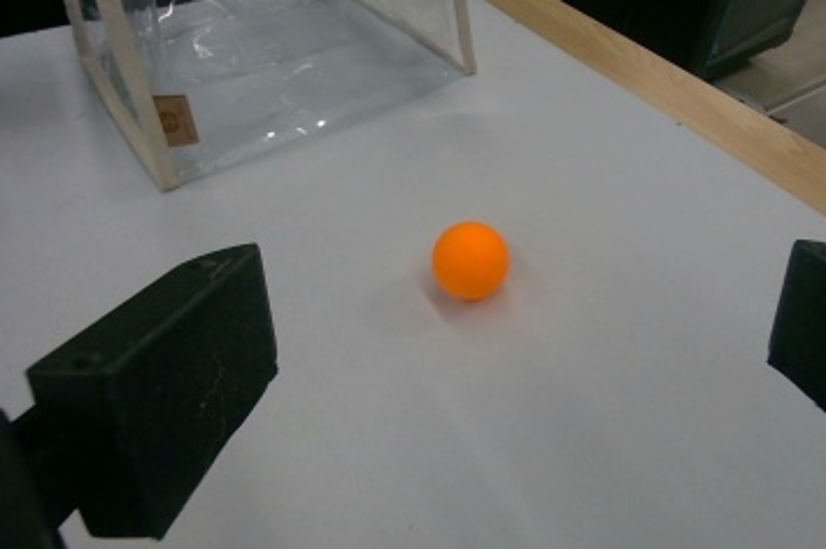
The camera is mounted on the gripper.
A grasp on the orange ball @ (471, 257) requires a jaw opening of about 3.7cm.
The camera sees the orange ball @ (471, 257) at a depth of 24.7cm.
